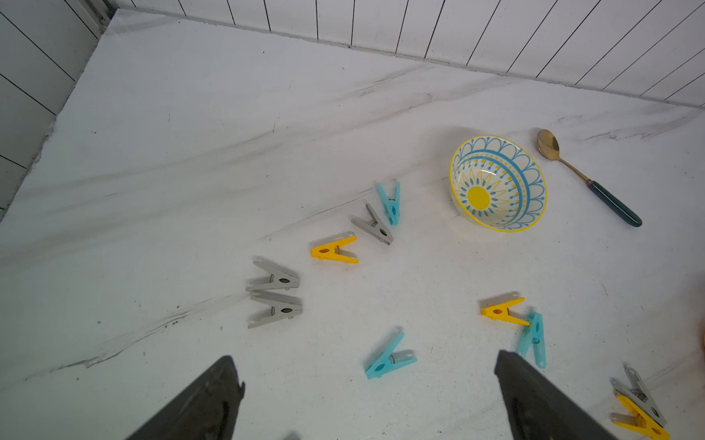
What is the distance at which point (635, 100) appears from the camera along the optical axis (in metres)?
0.456

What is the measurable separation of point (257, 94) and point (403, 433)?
1.411 ft

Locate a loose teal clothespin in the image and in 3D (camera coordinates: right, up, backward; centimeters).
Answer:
(390, 358), at (4.1, -13.8, -28.3)

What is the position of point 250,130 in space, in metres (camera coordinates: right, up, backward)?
(-0.137, 0.113, -0.359)

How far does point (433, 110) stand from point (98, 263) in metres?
0.459

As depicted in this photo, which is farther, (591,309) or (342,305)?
(591,309)

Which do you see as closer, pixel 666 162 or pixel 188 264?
pixel 188 264

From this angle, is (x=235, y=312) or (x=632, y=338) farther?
(x=632, y=338)

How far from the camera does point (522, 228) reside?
0.957 ft

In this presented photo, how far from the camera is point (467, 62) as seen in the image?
18.04 inches

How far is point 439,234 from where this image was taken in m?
0.338

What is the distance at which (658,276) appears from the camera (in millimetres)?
349

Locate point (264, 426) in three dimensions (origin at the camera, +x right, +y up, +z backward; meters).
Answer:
(-0.084, -0.185, -0.258)

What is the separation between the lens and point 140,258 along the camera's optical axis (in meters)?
0.295

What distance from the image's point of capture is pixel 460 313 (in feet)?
1.015

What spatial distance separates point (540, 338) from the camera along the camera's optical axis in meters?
0.302

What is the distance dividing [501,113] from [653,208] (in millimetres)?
260

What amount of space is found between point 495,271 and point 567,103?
0.327m
